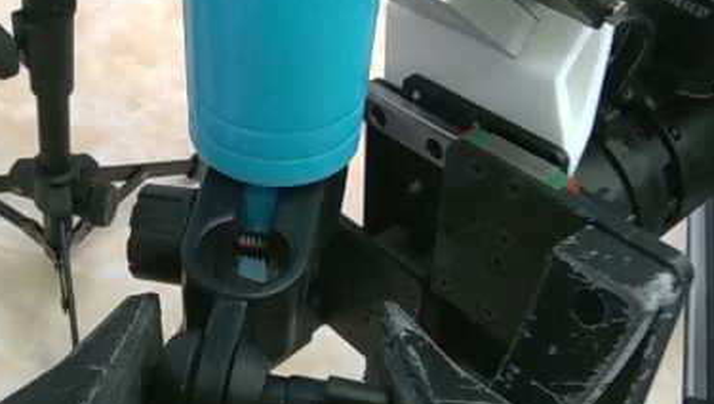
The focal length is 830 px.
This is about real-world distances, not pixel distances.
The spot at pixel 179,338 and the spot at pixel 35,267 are 32.5 cm apart.
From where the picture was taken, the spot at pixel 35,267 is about 41.8 cm away.
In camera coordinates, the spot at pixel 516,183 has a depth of 18.6 cm.
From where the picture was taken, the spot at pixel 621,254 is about 16.9 cm away.
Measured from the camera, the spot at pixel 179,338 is 12.6 cm away.
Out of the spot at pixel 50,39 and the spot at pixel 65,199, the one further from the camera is the spot at pixel 65,199.
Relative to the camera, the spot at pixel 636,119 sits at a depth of 24.3 cm.
